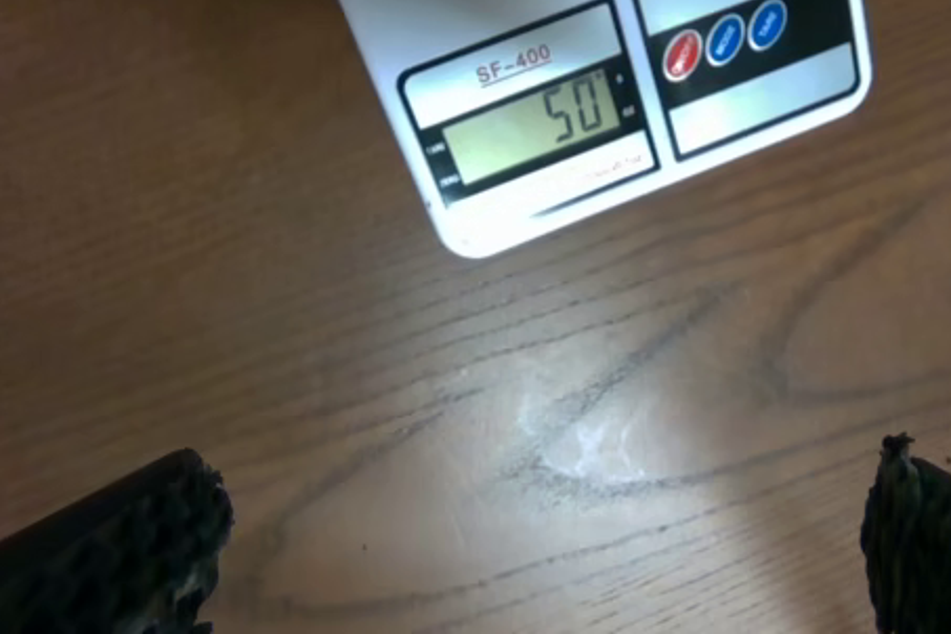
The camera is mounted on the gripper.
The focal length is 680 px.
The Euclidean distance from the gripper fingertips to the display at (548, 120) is 0.134 m.
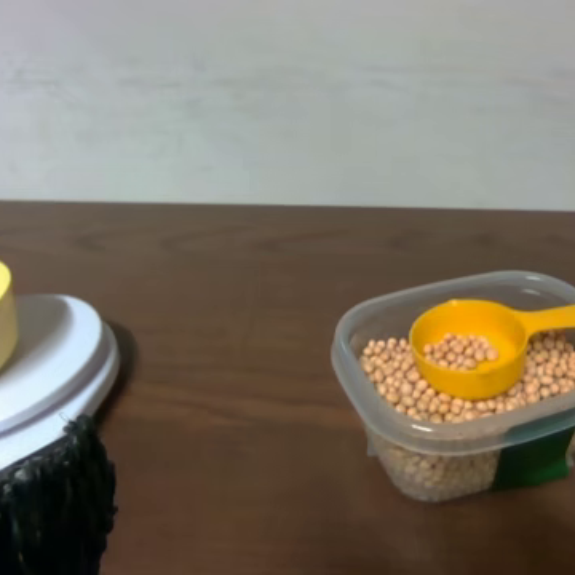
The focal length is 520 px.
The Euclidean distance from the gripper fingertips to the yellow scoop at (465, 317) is 0.224 m.
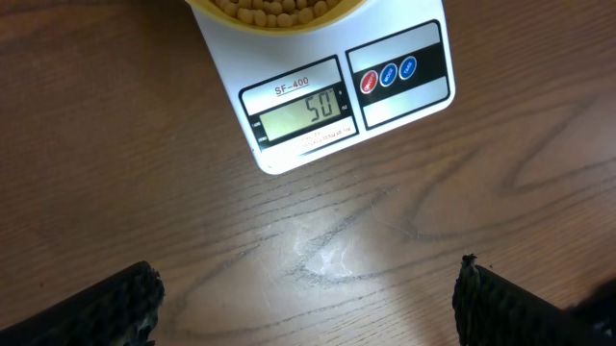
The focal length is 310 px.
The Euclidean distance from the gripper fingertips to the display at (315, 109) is 0.136 m.
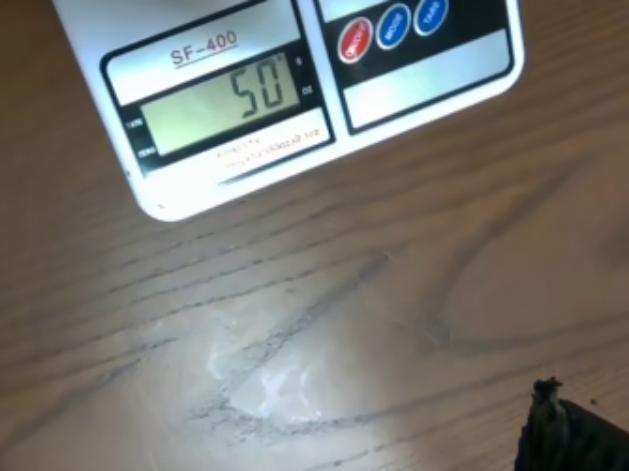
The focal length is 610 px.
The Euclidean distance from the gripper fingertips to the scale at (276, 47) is 0.143 m.
